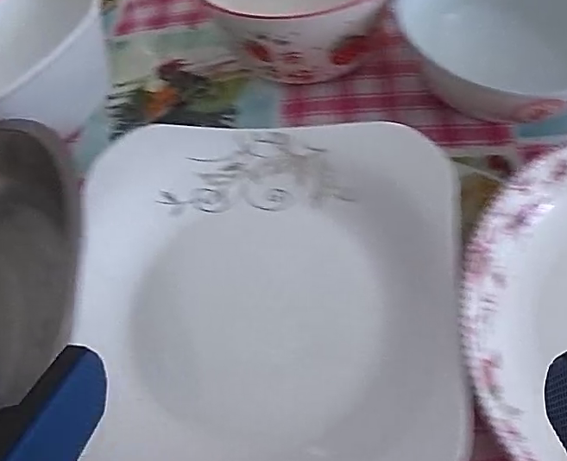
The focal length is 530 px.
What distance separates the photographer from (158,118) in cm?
29.8

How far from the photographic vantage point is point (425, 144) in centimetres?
22.3

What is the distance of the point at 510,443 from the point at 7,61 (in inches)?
14.27

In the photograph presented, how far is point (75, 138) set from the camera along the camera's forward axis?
302 mm

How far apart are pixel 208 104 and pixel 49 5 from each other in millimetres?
135

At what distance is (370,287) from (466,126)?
0.109 meters

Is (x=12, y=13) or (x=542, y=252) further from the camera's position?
(x=12, y=13)

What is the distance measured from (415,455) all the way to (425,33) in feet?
0.662

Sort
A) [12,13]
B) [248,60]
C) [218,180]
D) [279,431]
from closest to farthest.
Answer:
[279,431]
[218,180]
[248,60]
[12,13]

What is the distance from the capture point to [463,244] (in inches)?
9.05

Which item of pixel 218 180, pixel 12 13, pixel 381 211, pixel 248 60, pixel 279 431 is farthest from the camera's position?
pixel 12 13

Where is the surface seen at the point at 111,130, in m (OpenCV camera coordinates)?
(-0.102, -0.058, 0.299)

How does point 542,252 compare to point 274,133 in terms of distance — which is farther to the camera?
point 274,133

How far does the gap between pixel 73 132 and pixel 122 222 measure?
97 mm

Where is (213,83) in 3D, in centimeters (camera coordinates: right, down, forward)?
(-4.2, -8.7, 30.7)

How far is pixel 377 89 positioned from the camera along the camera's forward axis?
0.943 feet

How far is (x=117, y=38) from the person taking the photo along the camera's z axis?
1.133 feet

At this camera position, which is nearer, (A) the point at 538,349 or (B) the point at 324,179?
(A) the point at 538,349

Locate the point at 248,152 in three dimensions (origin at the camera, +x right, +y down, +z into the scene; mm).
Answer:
(-17, -37, 249)

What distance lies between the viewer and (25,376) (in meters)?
0.196

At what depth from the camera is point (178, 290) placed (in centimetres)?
23.3

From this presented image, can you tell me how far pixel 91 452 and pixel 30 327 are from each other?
0.061m

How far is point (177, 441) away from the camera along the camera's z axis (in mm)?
193
